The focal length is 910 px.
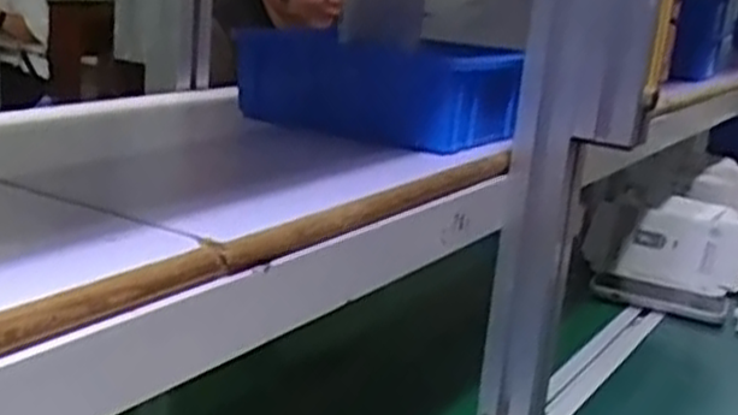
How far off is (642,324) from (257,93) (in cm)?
54.2

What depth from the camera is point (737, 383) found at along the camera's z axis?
34.53 inches

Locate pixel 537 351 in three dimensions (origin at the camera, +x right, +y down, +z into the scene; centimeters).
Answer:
(12.0, 10.3, 65.4)

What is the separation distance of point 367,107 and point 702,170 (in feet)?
3.021

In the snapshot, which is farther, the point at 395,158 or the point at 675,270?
the point at 675,270

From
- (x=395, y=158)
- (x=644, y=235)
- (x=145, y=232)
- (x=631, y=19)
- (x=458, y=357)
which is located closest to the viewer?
(x=145, y=232)

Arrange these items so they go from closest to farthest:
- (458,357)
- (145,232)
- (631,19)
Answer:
(145,232) → (631,19) → (458,357)

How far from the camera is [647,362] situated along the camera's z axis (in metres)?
0.902

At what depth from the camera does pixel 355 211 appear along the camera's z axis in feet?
1.514

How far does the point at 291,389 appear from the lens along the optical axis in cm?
99.4

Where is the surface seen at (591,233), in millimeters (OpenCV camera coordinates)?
(272, 32, 1124)

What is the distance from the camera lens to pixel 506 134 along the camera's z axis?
0.625 m

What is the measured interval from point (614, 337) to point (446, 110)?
0.491 m

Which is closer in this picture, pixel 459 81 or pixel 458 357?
pixel 459 81

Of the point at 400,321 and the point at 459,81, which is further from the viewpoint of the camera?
the point at 400,321

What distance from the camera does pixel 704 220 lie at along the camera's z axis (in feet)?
3.675

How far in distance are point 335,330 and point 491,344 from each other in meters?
0.306

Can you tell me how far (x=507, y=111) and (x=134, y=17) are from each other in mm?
354

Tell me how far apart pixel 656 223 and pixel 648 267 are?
57 millimetres

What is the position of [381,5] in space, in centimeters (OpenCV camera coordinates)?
(0.8, -13.4, 60.7)

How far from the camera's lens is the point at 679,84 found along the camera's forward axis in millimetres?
1211

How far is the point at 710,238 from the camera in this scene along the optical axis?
107.8 centimetres

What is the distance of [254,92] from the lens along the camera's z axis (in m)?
0.660
